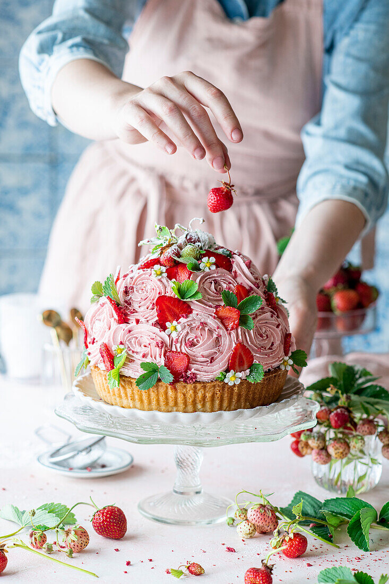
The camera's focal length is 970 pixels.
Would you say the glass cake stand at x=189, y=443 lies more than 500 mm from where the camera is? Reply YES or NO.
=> YES.
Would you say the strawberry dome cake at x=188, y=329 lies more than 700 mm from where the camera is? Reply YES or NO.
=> YES.
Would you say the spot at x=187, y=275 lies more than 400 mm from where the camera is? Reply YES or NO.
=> YES.
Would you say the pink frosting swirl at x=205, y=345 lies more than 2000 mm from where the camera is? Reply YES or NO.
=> NO.
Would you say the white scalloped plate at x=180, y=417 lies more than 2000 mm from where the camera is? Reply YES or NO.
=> NO.
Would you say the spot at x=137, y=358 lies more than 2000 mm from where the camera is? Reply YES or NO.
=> NO.
